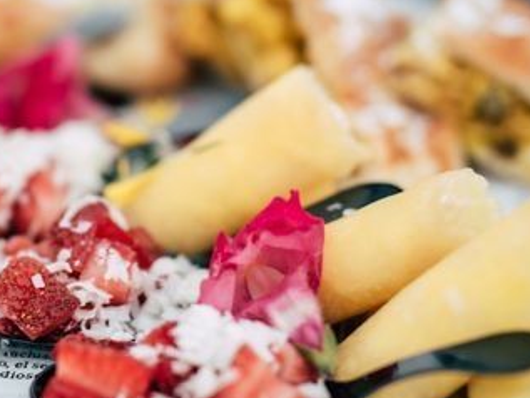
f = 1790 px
depth of the rolled crepe at pixel (248, 164) (cm)	37
closer: pixel (499, 306) or pixel (2, 199)	pixel (499, 306)
point-to-point distance pixel (313, 390)–the rolled crepe at pixel (248, 164) (cm)	6
pixel (499, 306)–pixel (221, 158) distance (cm)	7
viewer distance to pixel (313, 390) (cm)	33
